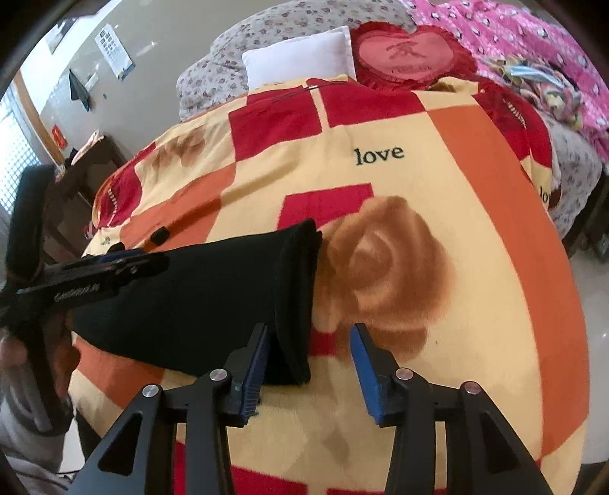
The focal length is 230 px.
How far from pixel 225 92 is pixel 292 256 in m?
0.964

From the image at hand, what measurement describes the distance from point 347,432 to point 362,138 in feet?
0.904

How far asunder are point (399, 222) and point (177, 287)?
179 millimetres

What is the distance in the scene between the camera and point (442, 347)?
0.113 metres

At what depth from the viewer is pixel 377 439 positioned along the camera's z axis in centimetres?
9.7

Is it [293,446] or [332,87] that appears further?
[332,87]

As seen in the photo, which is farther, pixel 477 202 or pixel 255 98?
pixel 255 98

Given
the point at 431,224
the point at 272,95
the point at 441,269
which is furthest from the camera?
the point at 272,95

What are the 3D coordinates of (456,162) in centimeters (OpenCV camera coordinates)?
(14.6, -10.5, 17.7)

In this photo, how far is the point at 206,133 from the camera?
0.301 metres

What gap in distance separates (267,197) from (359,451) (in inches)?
9.24

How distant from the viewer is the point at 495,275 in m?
0.118

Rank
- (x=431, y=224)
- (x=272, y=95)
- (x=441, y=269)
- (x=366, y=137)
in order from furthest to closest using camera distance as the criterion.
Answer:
(x=272, y=95), (x=366, y=137), (x=431, y=224), (x=441, y=269)

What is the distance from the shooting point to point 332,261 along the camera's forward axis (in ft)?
0.558

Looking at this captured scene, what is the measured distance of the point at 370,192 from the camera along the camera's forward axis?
20.0 centimetres

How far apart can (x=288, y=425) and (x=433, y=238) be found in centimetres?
15.8

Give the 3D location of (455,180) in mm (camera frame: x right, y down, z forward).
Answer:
(134, -81, 170)

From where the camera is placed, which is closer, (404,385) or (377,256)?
(404,385)

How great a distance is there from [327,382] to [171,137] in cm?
59.8

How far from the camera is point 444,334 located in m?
0.116

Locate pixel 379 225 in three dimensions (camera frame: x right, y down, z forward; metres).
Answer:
(0.057, -0.035, 0.175)

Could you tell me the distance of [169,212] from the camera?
0.293 m

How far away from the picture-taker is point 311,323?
0.148 m
